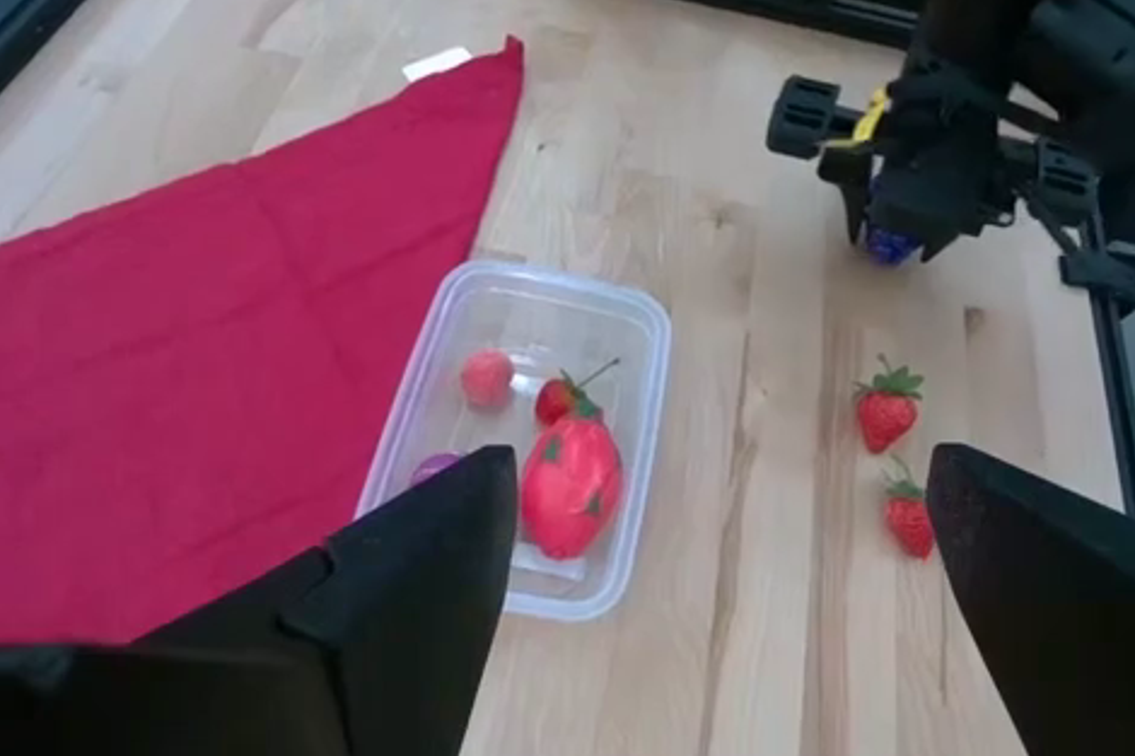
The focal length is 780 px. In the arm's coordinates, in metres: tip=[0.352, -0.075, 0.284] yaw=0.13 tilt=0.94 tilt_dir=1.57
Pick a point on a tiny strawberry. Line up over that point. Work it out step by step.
Tiny strawberry: at (563, 399)
Going straight down, the gripper lands at: (574, 742)
Error right in the image ≈ -0.016 m
Error up in the image ≈ 0.153 m
Image right, in the arm's axes = (cos(yaw), sin(yaw)) = (cos(0.13), sin(0.13)) = (0.992, 0.130)
Image up, in the arm's axes = (-sin(yaw), cos(yaw)) = (-0.130, 0.992)
Move = error right × image right + error up × image up = -0.016 × (0.992, 0.130) + 0.153 × (-0.130, 0.992) = (-0.036, 0.150) m
Target = tip + move = (0.352, -0.075) + (-0.036, 0.150) = (0.316, 0.075) m
Length of the move = √((-0.036)² + 0.150²) = 0.154 m
Already lined up (within 0.02 m)? 0.154 ≥ 0.02, so no
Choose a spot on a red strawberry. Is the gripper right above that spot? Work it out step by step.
Red strawberry: at (885, 404)
Going straight down, the gripper lands at: (574, 742)
Error right in the image ≈ 0.160 m
Error up in the image ≈ 0.168 m
Image right, in the arm's axes = (cos(yaw), sin(yaw)) = (cos(0.13), sin(0.13)) = (0.992, 0.130)
Image up, in the arm's axes = (-sin(yaw), cos(yaw)) = (-0.130, 0.992)
Move = error right × image right + error up × image up = 0.160 × (0.992, 0.130) + 0.168 × (-0.130, 0.992) = (0.137, 0.187) m
Target = tip + move = (0.352, -0.075) + (0.137, 0.187) = (0.489, 0.112) m
Length of the move = √(0.137² + 0.187²) = 0.232 m
Lined up (within 0.02 m)? 0.232 ≥ 0.02, so no
